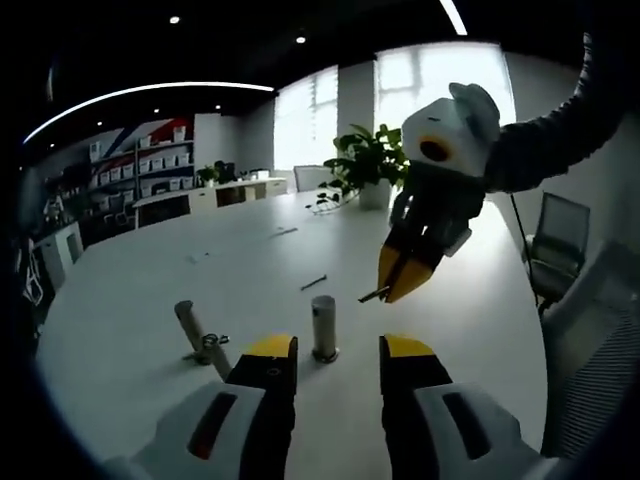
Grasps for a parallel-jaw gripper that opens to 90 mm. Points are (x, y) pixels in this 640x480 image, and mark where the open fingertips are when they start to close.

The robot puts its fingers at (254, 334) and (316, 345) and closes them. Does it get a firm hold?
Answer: No

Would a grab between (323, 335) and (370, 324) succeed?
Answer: No

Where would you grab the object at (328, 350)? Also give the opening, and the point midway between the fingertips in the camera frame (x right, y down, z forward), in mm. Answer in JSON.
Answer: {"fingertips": [[299, 334], [346, 323]], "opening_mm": 43, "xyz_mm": [-9, 72, 173]}

